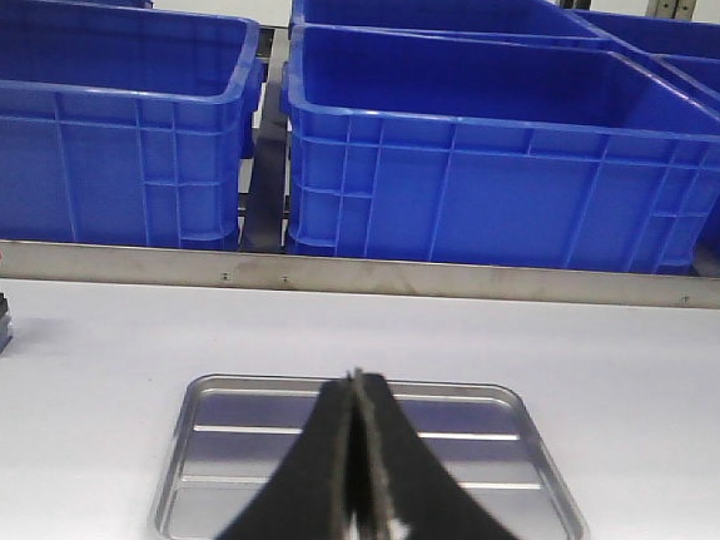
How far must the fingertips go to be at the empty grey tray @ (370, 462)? Approximately 1.3 in
